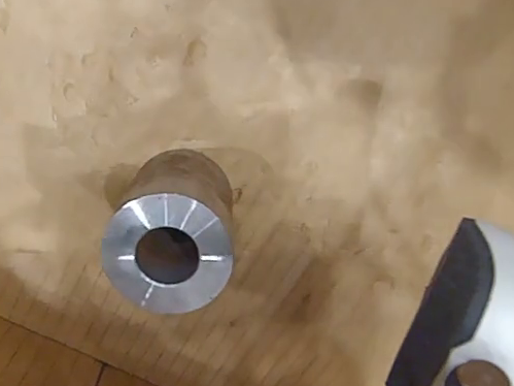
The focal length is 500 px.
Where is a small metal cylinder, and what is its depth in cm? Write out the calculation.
Pixel: (165, 251)
Opposite edges: (106, 231), (232, 231)
Size in pixels = 232 - 106 = 126 px
True size: about 3.5 cm
Depth = focal length * true size / size in pixels = 500 * 3.5 / 126 = 13.9 cm
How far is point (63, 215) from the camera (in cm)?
19.5
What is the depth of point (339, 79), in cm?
17.3
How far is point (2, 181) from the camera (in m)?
0.19
